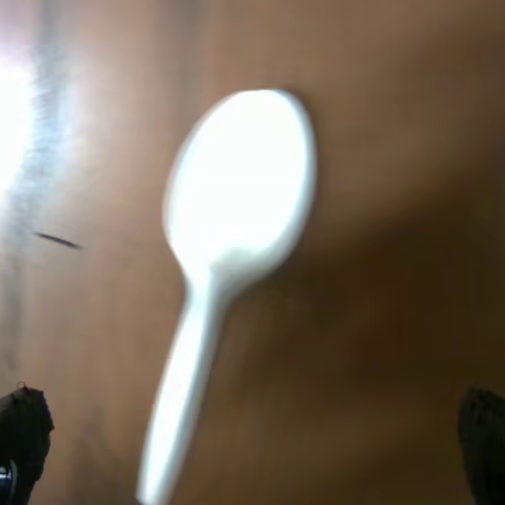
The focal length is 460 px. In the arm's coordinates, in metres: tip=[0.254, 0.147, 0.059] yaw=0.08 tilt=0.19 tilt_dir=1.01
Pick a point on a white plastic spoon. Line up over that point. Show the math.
White plastic spoon: at (240, 183)
Where the gripper would land: (224, 291)
Gap right in the picture ≈ 0.005 m
Gap up in the picture ≈ 0.039 m
Picture right, in the arm's axes = (cos(yaw), sin(yaw)) = (cos(0.08), sin(0.08)) = (0.997, 0.080)
Picture up, in the arm's axes = (-sin(yaw), cos(yaw)) = (-0.080, 0.997)
Move = gap right × picture right + gap up × picture up = 0.005 × (0.997, 0.080) + 0.039 × (-0.080, 0.997) = (0.002, 0.039) m
Goal = tip + move = (0.254, 0.147) + (0.002, 0.039) = (0.256, 0.186) m
Distance to move = √(0.002² + 0.039²) = 0.039 m
Lined up before moving (within 0.02 m)? 0.039 ≥ 0.02, so no
